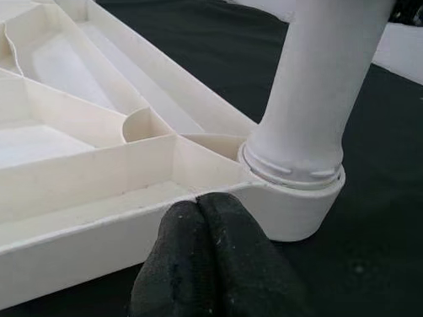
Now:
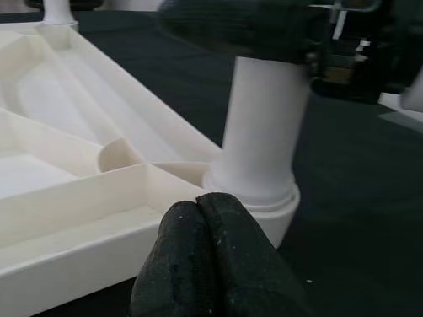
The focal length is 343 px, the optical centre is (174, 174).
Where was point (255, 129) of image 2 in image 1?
[307, 94]
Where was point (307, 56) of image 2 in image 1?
moved
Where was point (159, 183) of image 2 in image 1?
[189, 156]
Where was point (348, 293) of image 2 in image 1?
[401, 285]
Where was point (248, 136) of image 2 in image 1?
[297, 102]
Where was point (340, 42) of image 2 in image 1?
moved
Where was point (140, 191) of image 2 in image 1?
[167, 165]
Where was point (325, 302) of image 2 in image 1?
[376, 294]
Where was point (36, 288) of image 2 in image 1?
[55, 265]
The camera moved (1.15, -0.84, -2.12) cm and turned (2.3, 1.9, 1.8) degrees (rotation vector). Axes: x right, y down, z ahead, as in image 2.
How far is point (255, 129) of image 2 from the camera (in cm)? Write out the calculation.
In image 1: (307, 94)
Lens distortion: small
Without the rotation = (307, 94) rotated by (-2.3, -1.9, -1.8) degrees = (291, 105)
Shift in x = 291 - 255 = 36 px
Pixels from centre = 291 - 174 = 117 px
Depth = (focal length * move right - pixels from centre * move ahead) / shift = (343 * 1.15 - 117 * (-2.12)) / 36 = (394.45 - (-248.04)) / 36 = 642.49 / 36 = 17.8 cm
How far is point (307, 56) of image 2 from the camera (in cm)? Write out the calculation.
In image 1: it moved, so can't triangulate
Depth by eye ≈ 13.9 cm
